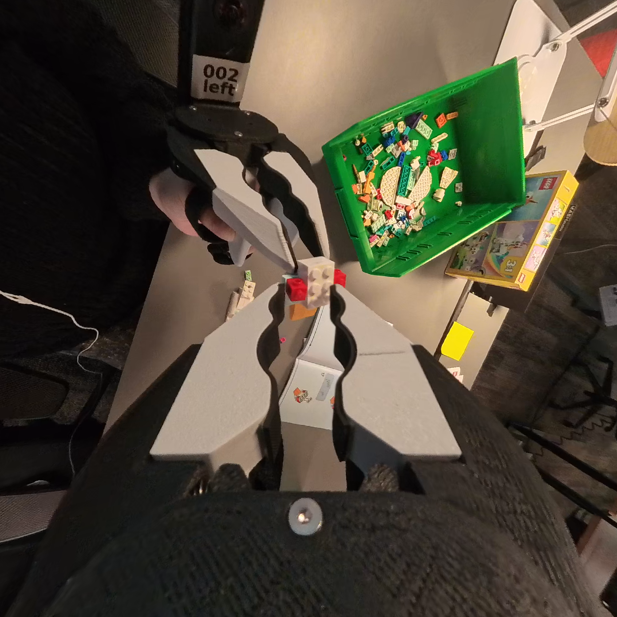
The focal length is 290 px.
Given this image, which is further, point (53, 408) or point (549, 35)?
point (549, 35)

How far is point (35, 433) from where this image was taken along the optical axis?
0.633 m

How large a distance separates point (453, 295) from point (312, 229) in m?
0.565

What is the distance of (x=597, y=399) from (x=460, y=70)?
2890 millimetres

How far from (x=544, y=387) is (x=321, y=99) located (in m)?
2.767

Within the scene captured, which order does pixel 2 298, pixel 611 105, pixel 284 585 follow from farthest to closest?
pixel 611 105 > pixel 2 298 > pixel 284 585

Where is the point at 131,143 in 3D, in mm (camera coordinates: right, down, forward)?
(-165, -154, 276)

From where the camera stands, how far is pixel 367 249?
467 mm

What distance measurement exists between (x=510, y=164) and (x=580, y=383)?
290.6 centimetres

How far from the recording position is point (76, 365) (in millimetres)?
824

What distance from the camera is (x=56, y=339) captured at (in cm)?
35.4

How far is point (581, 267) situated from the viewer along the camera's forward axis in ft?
6.816

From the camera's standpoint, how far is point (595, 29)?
4.544 ft

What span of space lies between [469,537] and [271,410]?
4.6cm

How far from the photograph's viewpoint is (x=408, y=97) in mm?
483

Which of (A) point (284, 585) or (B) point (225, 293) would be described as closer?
(A) point (284, 585)

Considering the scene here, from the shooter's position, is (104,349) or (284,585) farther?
(104,349)

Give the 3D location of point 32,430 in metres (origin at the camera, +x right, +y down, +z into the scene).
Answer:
(-0.603, 0.265, 0.637)

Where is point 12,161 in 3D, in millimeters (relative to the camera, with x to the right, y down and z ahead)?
(-219, -109, 219)

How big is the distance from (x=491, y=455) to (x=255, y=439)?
0.173ft

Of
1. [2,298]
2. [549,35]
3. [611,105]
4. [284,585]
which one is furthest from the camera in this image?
[549,35]

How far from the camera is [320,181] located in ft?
1.524

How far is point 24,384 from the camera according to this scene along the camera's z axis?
44.2cm
